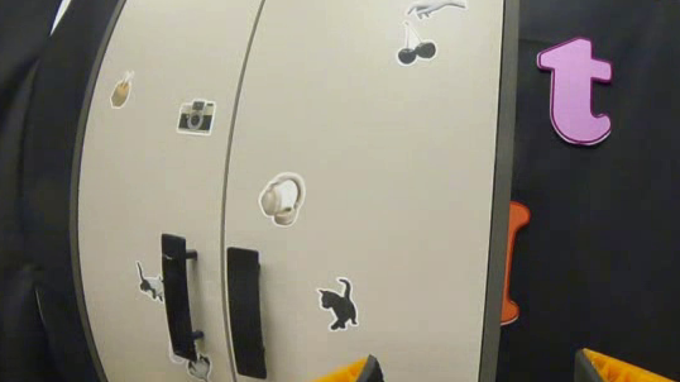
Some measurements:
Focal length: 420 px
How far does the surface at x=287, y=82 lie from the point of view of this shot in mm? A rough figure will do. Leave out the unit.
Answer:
372
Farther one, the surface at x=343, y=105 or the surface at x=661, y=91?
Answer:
surface at x=661, y=91
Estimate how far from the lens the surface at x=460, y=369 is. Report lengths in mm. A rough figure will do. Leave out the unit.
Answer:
356
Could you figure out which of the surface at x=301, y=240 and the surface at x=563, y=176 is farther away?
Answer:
surface at x=563, y=176
